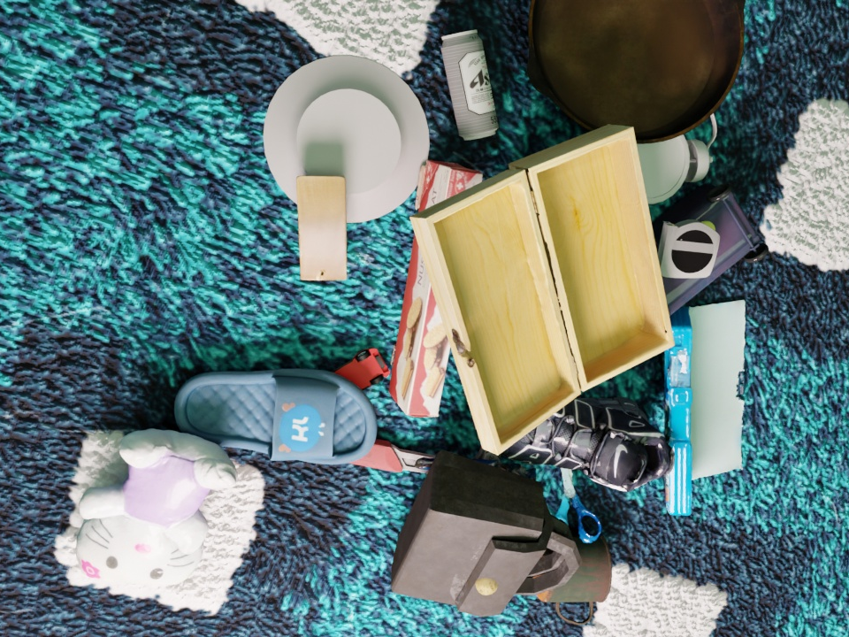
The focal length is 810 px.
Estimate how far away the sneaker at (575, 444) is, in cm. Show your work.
Edges: (500, 454), (672, 463)
Real span across the view ≈ 19.6 cm
Span in pixels = √((672 − 500)² + (463 − 454)²) = 172 px
Distance from the camera = focal length × real span ÷ span in pixels = 810 × 19.6 ÷ 172 = 92.3 cm
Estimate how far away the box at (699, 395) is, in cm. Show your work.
Edges: (691, 306), (688, 515)
Real span across the view ≈ 26.4 cm
Span in pixels = √((691 − 688)² + (515 − 306)²) = 209 px
Distance from the camera = focal length × real span ÷ span in pixels = 810 × 26.4 ÷ 209 = 102.3 cm
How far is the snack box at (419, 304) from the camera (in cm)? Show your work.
Edges: (453, 163), (406, 414)
Real span across the view ≈ 27.9 cm
Span in pixels = √((453 − 406)² + (414 − 163)²) = 255 px
Distance from the camera = focal length × real span ÷ span in pixels = 810 × 27.9 ÷ 255 = 88.6 cm
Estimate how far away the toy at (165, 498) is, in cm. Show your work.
Edges: (87, 490), (223, 489)
Real span across the view ≈ 14.4 cm
Span in pixels = √((223 − 87)² + (490 − 489)²) = 136 px
Distance from the camera = focal length × real span ÷ span in pixels = 810 × 14.4 ÷ 136 = 85.8 cm
